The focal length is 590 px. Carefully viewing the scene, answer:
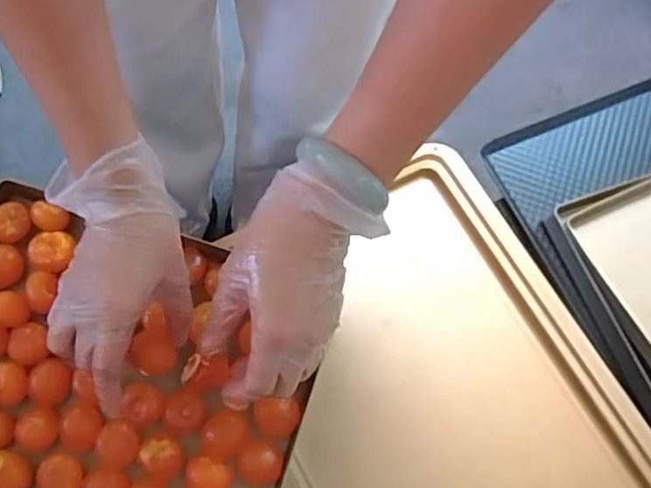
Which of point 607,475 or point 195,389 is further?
point 607,475

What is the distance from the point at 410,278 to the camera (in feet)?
2.198

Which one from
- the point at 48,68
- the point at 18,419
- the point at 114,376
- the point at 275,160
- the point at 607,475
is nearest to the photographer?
the point at 48,68

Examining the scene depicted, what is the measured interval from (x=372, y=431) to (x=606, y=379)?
0.755 ft

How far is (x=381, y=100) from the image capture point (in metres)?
0.328

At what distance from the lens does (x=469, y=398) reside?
2.080 ft

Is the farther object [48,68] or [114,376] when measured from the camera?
[114,376]

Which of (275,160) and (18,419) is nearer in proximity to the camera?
(18,419)

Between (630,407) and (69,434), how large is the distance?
523 mm

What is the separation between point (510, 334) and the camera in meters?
0.649

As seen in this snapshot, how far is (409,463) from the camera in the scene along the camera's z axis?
60.4cm

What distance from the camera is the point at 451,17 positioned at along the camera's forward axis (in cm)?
31.0

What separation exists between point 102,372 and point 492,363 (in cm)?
43.2

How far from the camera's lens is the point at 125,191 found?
345mm

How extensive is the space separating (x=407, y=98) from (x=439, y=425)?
0.405 m

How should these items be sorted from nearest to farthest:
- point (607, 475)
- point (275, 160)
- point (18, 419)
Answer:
point (18, 419) < point (607, 475) < point (275, 160)

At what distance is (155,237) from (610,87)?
1.278 m

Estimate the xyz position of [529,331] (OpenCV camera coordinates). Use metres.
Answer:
(0.201, 0.092, 0.648)

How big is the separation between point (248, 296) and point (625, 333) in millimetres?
461

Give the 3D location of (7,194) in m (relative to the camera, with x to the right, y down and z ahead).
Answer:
(-0.249, -0.040, 0.431)

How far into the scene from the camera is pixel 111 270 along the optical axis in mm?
341

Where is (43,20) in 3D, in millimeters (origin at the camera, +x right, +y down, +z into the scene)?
(-147, -116, 295)

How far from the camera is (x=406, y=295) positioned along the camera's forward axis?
2.185 feet
